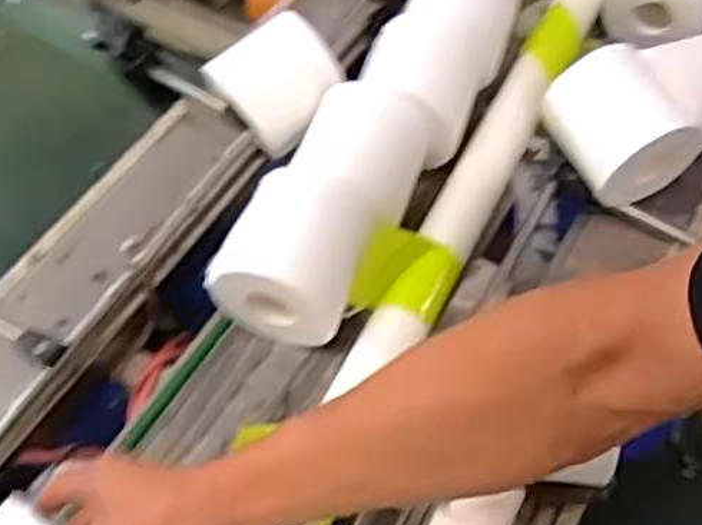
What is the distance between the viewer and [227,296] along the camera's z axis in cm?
66.9

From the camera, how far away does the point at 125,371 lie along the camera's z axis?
747 mm

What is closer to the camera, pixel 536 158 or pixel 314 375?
pixel 314 375

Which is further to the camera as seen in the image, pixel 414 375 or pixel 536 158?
pixel 536 158

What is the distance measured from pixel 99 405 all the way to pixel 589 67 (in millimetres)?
511

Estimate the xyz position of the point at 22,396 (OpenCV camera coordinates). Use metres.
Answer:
(-0.250, 0.102, 0.659)

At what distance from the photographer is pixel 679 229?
29.28 inches

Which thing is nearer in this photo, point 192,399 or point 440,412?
point 440,412

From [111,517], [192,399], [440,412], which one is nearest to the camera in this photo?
[440,412]

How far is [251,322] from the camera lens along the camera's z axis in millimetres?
688

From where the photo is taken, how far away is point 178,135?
81.5cm

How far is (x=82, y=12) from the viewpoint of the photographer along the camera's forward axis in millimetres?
1761

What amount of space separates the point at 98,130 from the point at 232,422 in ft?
3.62

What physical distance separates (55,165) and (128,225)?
90.6cm

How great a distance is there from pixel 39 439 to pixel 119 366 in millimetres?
85

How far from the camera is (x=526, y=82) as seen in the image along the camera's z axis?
0.80m

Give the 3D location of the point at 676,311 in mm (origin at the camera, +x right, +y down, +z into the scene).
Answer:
(137, 20, 349)

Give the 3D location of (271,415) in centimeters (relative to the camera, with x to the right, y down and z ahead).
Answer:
(-6.2, 11.9, 66.9)

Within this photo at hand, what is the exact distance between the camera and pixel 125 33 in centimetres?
77.7

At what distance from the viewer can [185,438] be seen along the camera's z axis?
641 mm

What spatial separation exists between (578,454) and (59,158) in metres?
1.38

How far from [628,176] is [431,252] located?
0.19m

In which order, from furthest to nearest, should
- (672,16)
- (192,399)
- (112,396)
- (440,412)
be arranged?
(672,16) > (112,396) > (192,399) > (440,412)
